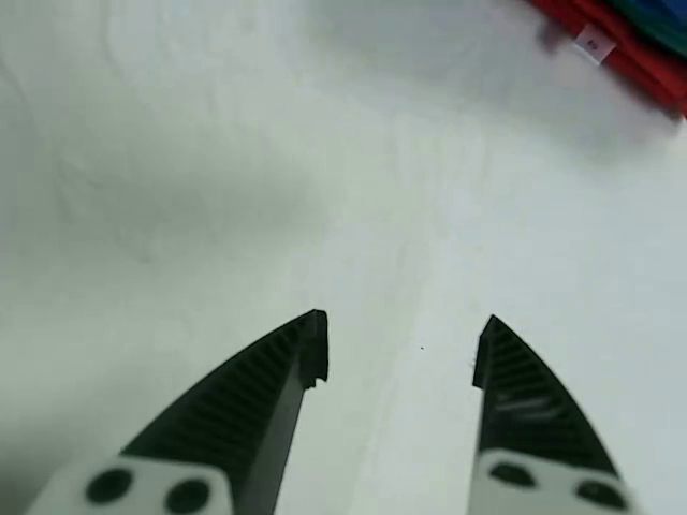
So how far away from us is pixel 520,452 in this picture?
Approximately 8.2 cm.

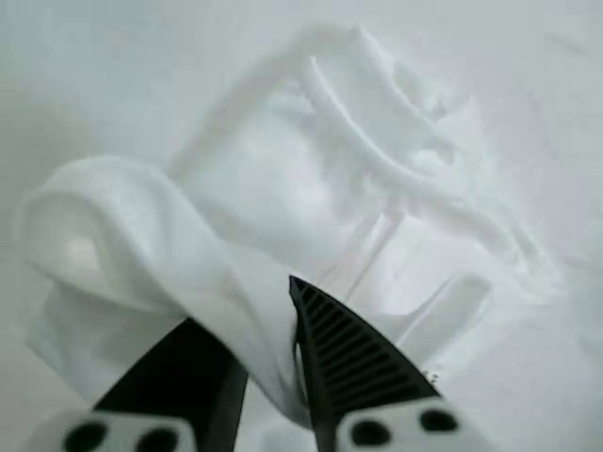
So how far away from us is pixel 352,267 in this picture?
Approximately 18.7 cm.

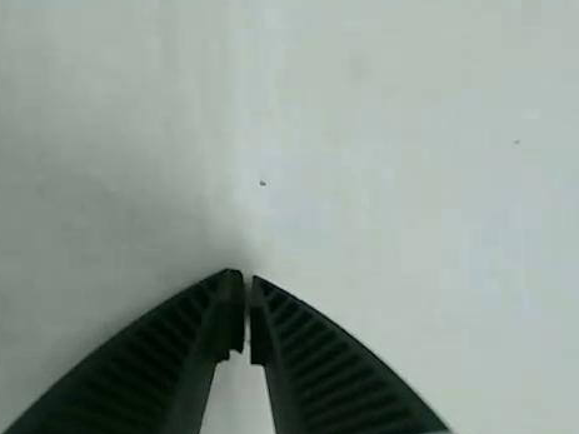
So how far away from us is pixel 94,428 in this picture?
Approximately 8.4 cm.

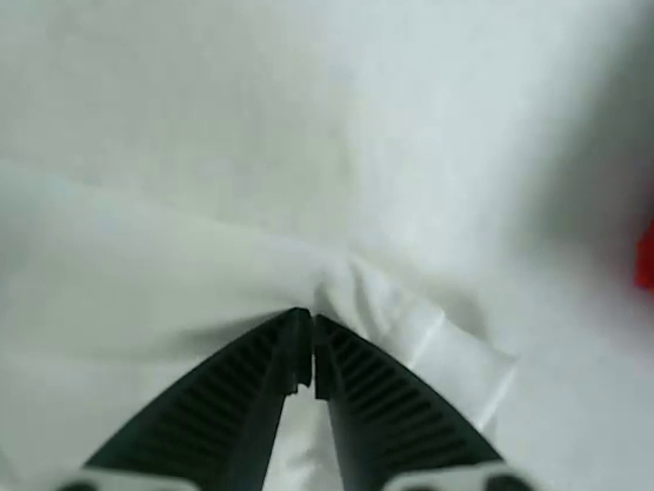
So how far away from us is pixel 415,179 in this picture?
Approximately 11.3 cm.

